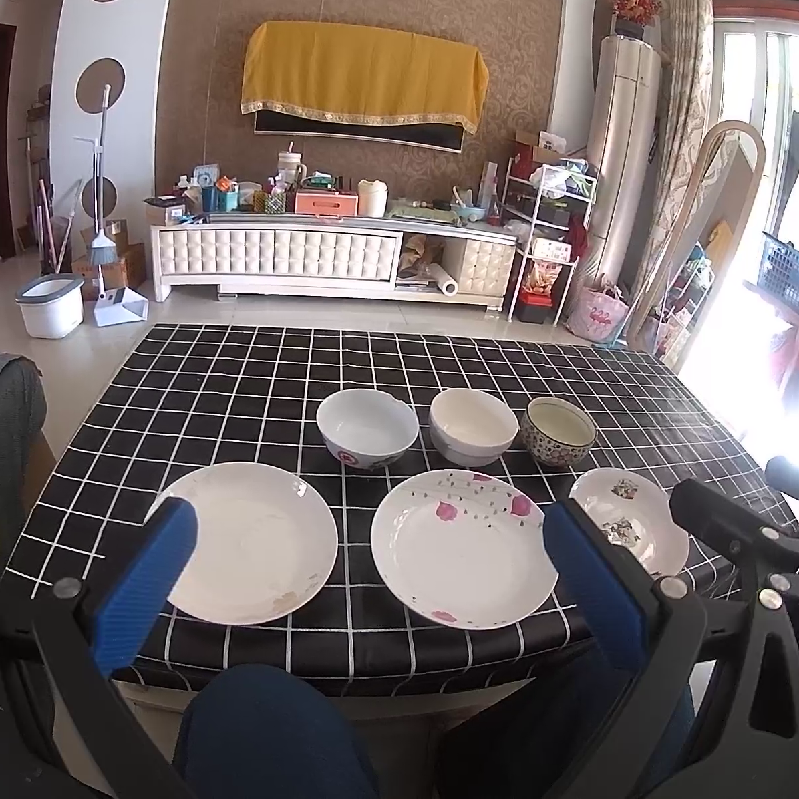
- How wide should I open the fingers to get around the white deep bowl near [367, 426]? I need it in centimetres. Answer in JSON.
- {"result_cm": 11}
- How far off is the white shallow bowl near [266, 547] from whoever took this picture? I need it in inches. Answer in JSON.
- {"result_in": 14}
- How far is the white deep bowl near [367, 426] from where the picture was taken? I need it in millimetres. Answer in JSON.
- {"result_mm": 495}
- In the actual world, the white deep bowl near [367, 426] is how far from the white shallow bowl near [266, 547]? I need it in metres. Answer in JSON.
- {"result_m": 0.20}
